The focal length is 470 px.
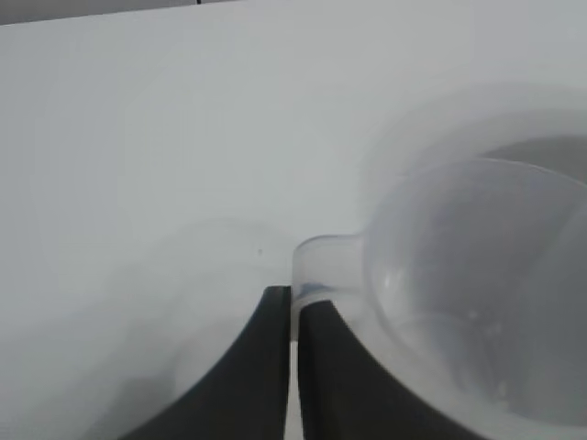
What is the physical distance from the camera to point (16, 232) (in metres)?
0.230

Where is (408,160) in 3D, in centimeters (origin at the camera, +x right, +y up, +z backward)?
(5.9, 2.6, -25.7)

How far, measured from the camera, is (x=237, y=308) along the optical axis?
7.93 inches

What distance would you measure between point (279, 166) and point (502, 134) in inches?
5.01

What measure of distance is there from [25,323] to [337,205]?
0.482ft

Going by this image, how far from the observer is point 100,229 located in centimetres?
22.9

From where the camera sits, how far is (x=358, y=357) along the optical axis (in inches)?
3.34

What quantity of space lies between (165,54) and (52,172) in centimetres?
11.9

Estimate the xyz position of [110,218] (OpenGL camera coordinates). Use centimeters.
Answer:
(-9.3, -0.5, -23.3)

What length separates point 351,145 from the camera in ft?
0.870

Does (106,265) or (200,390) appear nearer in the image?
(200,390)

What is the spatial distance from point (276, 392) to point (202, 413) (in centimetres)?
1.2

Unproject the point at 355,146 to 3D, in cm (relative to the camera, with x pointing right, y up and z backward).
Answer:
(3.1, 3.5, -26.4)

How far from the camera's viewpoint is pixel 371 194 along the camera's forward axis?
242 mm

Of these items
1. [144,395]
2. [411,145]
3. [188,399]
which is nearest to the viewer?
[188,399]

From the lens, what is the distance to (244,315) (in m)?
0.199

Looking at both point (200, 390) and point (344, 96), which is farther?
point (344, 96)

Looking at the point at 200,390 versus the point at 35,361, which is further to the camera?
the point at 35,361

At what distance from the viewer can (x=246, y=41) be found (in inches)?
13.14

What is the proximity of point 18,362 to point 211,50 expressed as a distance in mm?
225

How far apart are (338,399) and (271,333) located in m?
0.026

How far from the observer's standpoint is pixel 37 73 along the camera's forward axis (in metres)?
0.317

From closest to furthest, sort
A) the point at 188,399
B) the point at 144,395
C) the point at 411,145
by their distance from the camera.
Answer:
the point at 188,399, the point at 144,395, the point at 411,145
